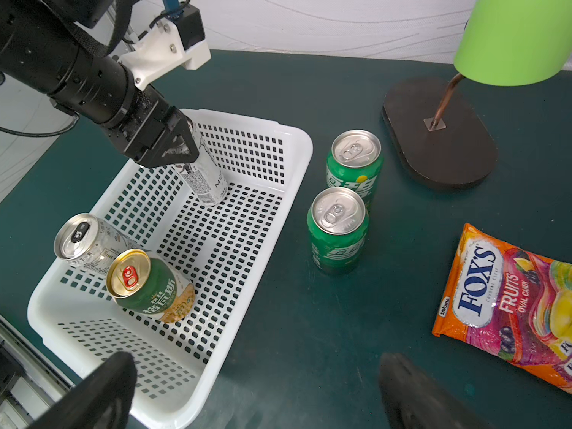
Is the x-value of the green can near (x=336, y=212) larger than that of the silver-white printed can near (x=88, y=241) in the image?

yes

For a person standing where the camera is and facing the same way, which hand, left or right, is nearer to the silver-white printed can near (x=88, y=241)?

left

